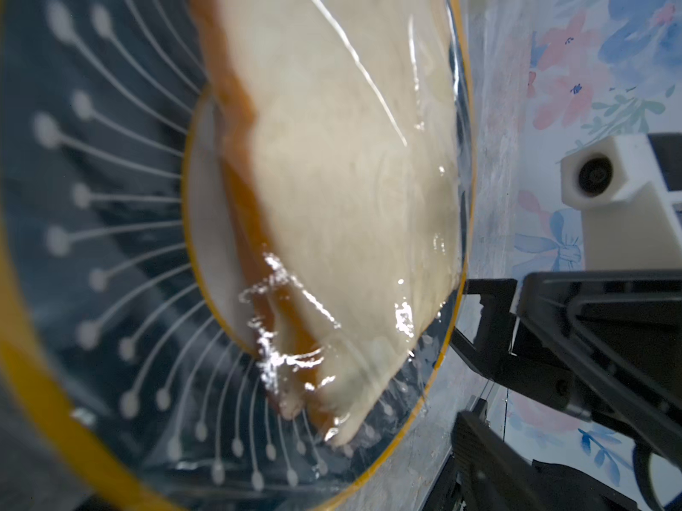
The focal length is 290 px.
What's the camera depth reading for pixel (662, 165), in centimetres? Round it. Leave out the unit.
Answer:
15
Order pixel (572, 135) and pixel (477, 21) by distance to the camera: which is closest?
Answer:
pixel (477, 21)
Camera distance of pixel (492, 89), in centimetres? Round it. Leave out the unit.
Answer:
32
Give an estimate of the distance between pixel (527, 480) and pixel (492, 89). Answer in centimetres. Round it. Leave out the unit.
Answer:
36
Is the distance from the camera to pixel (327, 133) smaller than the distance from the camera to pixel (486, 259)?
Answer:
yes
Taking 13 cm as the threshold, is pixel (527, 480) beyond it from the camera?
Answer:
no
